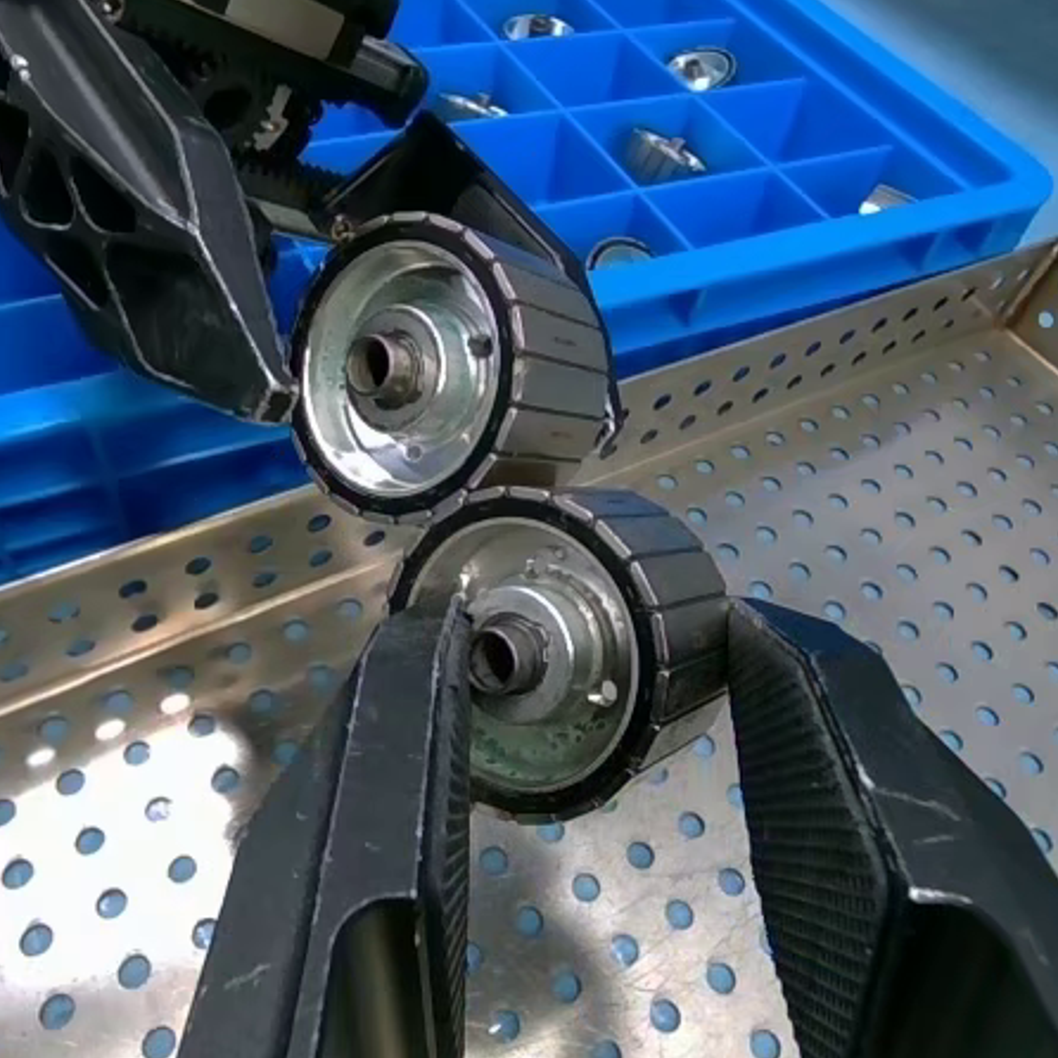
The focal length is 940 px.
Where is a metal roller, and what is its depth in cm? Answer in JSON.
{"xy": [596, 596], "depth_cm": 10.0}
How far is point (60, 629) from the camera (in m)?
0.21
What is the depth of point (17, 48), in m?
0.12
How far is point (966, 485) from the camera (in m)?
0.31
